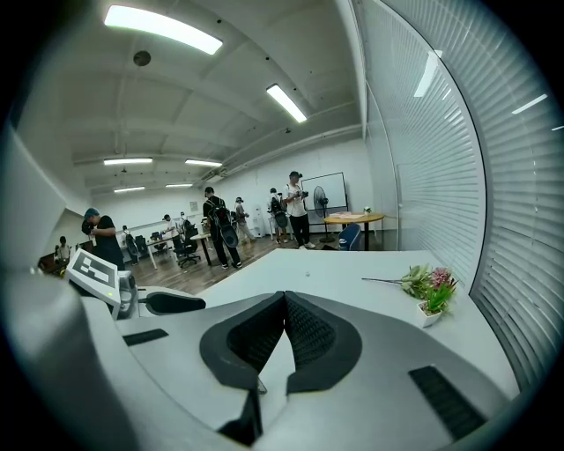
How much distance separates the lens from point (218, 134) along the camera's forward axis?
3336mm

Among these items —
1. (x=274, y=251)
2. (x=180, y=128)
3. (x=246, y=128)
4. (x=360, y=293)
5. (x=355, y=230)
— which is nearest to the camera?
(x=360, y=293)

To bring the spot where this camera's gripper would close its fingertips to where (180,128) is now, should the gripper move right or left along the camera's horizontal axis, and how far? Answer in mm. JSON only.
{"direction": "left", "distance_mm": 2747}

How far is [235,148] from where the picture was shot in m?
4.290

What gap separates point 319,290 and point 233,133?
467.6 cm

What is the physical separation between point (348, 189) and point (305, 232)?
173.1 centimetres

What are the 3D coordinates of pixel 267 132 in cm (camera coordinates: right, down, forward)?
(-55.6, -306.4, 381.4)

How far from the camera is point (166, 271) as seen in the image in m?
2.624

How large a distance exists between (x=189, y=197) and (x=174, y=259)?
10.388 ft

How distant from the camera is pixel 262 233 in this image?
5000mm

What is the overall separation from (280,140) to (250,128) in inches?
40.48

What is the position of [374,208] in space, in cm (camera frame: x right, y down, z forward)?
(214.3, -41.6, 277.8)

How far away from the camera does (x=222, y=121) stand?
284.6cm

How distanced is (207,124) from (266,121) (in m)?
1.659

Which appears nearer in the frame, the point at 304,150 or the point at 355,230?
the point at 355,230

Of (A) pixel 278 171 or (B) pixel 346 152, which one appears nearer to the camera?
(B) pixel 346 152

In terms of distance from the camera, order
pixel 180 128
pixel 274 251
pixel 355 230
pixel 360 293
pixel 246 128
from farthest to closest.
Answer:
1. pixel 246 128
2. pixel 180 128
3. pixel 355 230
4. pixel 274 251
5. pixel 360 293

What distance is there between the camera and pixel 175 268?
2.821m

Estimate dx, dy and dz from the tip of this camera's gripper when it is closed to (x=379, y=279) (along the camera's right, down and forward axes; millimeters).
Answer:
(355, 144, 300)

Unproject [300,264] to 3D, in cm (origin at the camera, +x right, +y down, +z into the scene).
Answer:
(8.5, 21.1, 70.0)

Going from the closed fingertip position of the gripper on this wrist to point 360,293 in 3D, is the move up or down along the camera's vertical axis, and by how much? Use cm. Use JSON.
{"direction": "down", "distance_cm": 17.5}

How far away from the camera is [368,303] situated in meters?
0.328

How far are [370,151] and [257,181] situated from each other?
372.0 cm

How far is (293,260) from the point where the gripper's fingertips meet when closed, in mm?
682

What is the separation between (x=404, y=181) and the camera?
80.7 centimetres

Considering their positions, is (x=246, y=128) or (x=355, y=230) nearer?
(x=355, y=230)

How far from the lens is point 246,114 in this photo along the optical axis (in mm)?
2833
